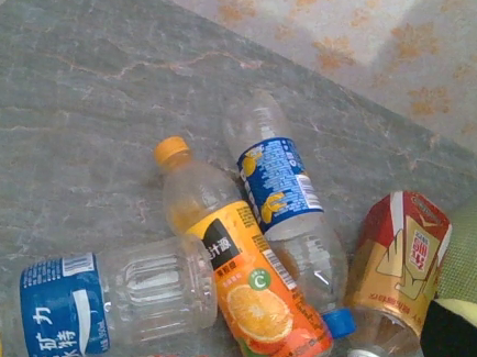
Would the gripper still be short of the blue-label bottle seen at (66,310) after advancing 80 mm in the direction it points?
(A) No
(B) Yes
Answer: B
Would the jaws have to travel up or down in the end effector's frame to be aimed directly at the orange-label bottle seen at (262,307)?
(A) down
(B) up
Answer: A
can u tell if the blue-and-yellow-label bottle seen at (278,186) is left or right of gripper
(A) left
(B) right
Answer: B
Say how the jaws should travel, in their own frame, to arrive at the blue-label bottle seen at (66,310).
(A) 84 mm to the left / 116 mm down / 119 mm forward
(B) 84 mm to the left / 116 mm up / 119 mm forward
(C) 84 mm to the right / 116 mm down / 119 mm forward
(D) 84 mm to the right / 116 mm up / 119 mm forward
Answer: A
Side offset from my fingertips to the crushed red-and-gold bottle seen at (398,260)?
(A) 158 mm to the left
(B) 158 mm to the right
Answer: B
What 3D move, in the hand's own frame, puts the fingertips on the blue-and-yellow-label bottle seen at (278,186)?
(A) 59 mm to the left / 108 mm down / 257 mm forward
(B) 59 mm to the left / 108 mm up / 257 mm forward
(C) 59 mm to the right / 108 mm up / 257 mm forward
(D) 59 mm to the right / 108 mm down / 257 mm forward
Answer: D
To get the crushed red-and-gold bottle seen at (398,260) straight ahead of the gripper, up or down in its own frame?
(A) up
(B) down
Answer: B
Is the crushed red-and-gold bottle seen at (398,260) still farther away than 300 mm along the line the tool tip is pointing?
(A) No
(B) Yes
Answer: A
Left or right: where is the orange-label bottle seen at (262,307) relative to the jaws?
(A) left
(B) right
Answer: B
